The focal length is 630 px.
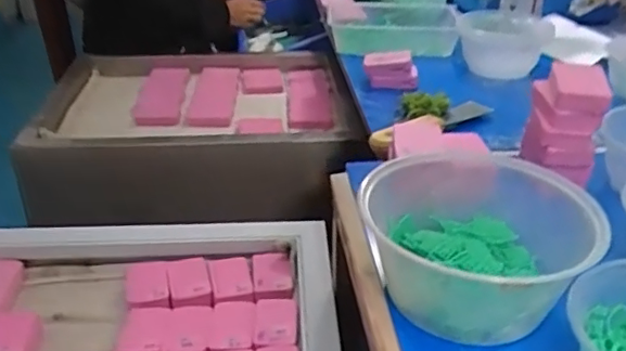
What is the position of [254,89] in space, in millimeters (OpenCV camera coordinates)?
(-107, -157, 1148)

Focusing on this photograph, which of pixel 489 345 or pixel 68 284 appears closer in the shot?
pixel 489 345

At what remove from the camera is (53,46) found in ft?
4.164

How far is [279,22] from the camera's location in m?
1.459

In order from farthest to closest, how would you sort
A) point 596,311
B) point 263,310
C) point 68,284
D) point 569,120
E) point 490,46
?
1. point 490,46
2. point 68,284
3. point 263,310
4. point 569,120
5. point 596,311

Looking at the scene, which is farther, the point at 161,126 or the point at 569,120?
the point at 161,126

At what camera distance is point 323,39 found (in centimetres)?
123.0

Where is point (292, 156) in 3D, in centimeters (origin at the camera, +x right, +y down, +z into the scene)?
(-3.0, -2.7, 90.5)

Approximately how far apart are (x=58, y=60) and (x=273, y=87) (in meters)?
0.462

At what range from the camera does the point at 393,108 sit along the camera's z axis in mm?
786

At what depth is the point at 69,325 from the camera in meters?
0.710

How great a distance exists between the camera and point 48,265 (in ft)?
2.533

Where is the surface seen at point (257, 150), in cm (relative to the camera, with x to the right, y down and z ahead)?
(-7.9, -3.6, 89.8)

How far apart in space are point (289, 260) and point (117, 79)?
563 mm

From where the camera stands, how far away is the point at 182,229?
31.57 inches

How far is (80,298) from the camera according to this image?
0.764 meters

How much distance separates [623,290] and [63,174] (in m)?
0.760

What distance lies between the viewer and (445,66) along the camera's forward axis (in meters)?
0.972

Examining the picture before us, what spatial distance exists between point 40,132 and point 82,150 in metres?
0.066

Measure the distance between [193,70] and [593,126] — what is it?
32.39 inches

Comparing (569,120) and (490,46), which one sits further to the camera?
(490,46)

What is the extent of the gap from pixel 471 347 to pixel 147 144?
0.588 metres

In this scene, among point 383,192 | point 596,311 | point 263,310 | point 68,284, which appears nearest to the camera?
point 596,311
